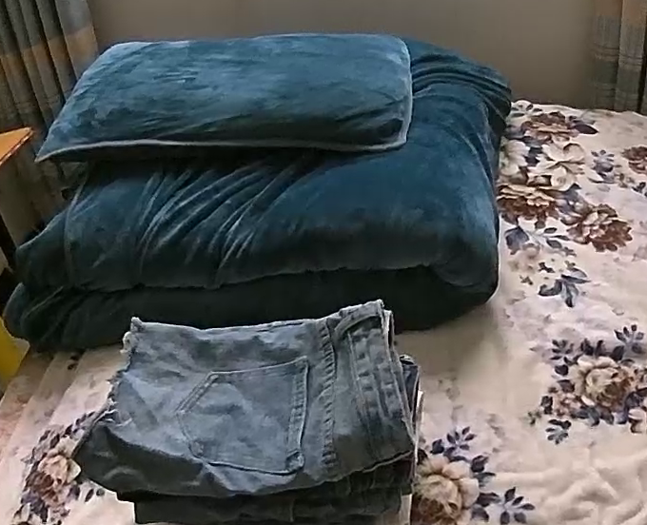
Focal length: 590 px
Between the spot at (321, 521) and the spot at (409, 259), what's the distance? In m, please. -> 0.409 m
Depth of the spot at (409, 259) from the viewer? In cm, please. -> 83.7 cm
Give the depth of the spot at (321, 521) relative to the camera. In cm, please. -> 55.8 cm
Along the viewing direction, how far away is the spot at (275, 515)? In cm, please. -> 55.1 cm
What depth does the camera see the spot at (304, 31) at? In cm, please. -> 168.8 cm
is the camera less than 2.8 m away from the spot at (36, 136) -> yes
